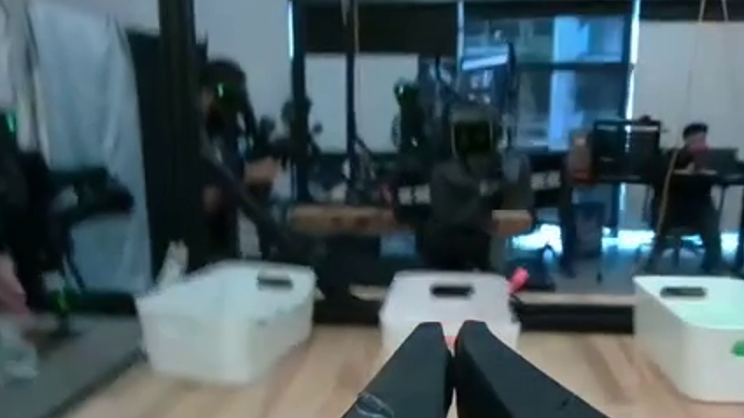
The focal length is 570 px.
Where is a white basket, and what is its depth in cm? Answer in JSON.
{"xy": [226, 319], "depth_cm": 57.8}
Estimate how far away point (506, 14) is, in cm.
388.2
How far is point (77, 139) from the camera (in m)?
2.765
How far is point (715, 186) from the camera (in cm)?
378.3
